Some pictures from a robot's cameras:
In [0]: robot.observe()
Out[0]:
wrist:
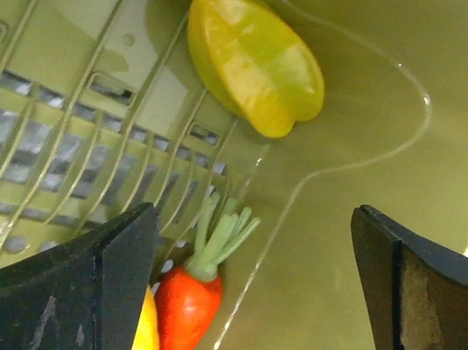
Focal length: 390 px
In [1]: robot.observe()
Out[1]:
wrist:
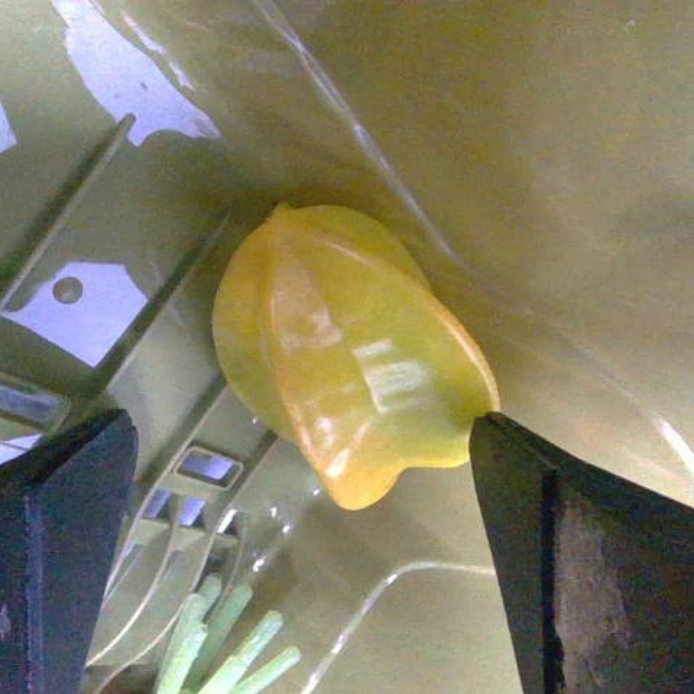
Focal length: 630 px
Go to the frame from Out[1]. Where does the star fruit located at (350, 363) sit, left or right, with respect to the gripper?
right
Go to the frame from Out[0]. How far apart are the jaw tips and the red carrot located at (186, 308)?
12.1 cm
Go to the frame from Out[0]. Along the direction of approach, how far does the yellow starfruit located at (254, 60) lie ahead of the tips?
8.2 cm
